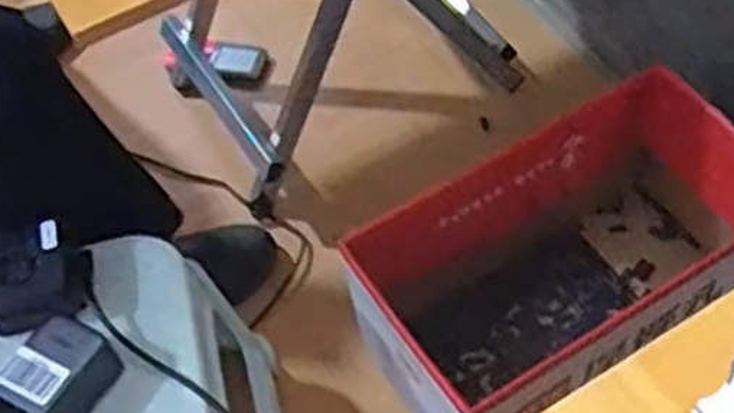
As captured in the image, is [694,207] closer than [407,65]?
Yes

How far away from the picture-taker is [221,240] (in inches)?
47.17

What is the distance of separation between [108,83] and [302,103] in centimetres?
43.2

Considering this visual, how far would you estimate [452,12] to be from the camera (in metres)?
1.300

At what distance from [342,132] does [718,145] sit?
483 millimetres

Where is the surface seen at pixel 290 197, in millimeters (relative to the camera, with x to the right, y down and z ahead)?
(-90, -11, 1228)

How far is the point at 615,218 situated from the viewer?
3.712ft

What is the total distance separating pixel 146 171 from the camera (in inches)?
50.25

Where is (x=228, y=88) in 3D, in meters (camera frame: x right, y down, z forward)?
(-0.175, -0.150, 1.317)

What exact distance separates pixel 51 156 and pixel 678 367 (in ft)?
2.677

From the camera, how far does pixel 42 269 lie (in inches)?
32.42

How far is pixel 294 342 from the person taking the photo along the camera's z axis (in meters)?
1.137

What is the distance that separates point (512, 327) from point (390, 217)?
0.666ft

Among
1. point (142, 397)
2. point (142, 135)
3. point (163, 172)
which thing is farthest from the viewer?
point (142, 135)

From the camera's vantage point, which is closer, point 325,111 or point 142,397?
point 142,397

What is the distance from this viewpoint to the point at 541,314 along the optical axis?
1.045 m

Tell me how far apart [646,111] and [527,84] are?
325 mm

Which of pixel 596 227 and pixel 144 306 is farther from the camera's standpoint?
pixel 596 227

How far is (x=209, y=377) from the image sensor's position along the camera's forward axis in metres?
0.837

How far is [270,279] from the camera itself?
1.180 metres

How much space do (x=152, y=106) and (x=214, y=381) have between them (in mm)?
682

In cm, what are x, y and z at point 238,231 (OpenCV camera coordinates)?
(-14.9, 3.0, 120.3)

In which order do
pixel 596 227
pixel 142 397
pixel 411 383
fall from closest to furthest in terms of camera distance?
1. pixel 142 397
2. pixel 411 383
3. pixel 596 227
